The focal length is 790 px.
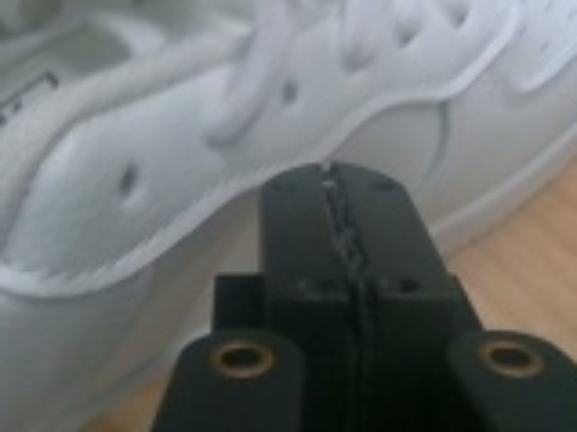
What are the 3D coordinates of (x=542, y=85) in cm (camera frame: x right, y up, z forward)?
(5.1, 2.7, 16.1)

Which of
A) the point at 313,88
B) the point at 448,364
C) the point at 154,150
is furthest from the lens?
the point at 313,88

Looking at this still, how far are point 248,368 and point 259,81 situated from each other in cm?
4.2

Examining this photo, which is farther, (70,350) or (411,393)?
(70,350)

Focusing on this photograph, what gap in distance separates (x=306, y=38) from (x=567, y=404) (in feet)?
0.226

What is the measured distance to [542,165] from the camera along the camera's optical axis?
0.188 m

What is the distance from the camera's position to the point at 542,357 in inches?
2.90

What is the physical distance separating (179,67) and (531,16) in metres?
0.092

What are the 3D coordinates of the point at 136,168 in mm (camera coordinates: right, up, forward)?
(-18, 6, 93)

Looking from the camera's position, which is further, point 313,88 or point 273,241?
point 313,88

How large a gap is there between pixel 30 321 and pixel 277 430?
41 millimetres

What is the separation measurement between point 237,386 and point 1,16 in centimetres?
9.4

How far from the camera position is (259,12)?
0.350 feet

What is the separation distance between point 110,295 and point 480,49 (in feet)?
0.287

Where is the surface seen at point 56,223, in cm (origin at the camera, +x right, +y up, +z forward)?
(-2.6, -0.1, 8.6)

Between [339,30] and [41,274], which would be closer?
[41,274]

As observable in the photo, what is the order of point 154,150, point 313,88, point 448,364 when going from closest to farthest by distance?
point 448,364 → point 154,150 → point 313,88

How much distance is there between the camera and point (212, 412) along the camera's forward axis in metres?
0.065

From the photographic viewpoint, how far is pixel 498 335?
0.252ft

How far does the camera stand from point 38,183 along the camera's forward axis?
3.32 inches

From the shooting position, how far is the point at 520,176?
0.183 metres

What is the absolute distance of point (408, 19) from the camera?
0.133 metres

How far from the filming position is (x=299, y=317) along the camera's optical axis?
80 mm
